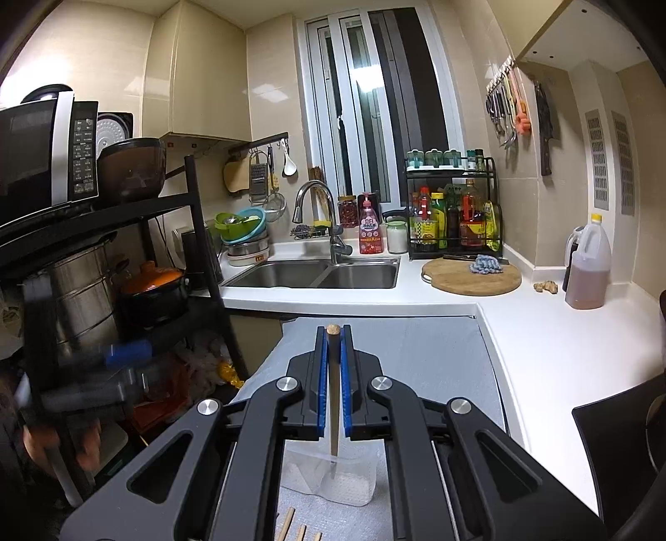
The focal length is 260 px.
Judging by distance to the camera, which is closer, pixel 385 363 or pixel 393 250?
pixel 385 363

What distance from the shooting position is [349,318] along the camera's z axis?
2.312 ft

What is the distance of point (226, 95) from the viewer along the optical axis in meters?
0.960

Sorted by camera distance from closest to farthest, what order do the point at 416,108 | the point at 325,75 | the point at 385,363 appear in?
1. the point at 385,363
2. the point at 416,108
3. the point at 325,75

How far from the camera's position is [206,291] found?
0.899 meters

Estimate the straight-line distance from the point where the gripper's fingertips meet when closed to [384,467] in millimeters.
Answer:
286

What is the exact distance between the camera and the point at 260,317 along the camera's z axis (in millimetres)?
818

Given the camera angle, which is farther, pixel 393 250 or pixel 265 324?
pixel 393 250

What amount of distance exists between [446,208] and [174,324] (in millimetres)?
1085

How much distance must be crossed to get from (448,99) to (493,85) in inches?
13.46

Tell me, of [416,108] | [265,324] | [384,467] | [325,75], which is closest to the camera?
[384,467]

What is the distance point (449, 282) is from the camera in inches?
27.54

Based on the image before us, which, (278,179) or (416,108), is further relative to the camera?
(278,179)

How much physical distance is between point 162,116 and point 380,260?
43.41 inches

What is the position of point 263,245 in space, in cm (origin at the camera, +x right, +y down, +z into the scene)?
(-34.9, -13.8, 125.8)

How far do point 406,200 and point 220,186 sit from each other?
39.55 inches

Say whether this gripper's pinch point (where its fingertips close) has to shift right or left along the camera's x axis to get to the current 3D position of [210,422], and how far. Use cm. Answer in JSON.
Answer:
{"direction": "left", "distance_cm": 3.7}

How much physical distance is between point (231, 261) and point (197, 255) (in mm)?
329

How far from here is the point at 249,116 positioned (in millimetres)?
1164

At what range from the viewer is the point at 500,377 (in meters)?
0.351

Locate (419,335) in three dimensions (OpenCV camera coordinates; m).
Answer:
(0.206, 0.149, 0.572)

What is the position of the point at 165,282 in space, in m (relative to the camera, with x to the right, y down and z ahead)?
(-0.498, 0.029, 0.643)

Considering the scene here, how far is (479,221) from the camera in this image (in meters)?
0.881

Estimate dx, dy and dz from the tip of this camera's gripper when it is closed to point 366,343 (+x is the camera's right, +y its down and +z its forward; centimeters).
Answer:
(7.8, 12.8, 45.4)

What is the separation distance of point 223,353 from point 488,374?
0.883m

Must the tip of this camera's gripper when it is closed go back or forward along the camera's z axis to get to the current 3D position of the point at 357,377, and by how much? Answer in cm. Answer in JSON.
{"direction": "back", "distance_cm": 4.2}

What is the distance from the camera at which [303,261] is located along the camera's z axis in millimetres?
1226
